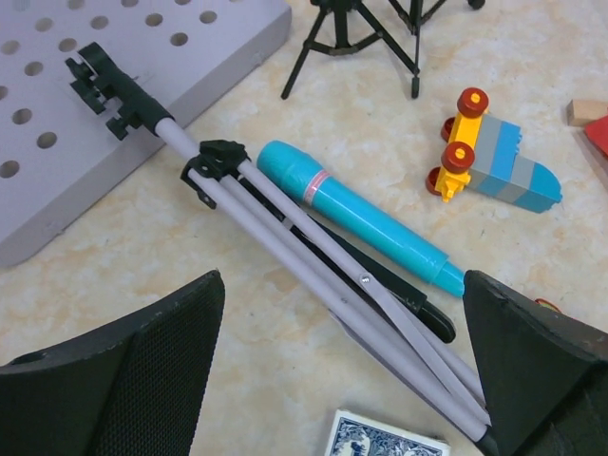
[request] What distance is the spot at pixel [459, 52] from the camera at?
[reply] 46.7 centimeters
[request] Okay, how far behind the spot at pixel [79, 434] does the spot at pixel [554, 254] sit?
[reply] 28.7 centimeters
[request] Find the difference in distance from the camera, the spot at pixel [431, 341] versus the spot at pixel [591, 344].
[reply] 22.5 centimeters
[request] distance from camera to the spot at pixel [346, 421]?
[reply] 31.4 centimeters
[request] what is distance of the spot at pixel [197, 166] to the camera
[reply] 33.5 centimeters
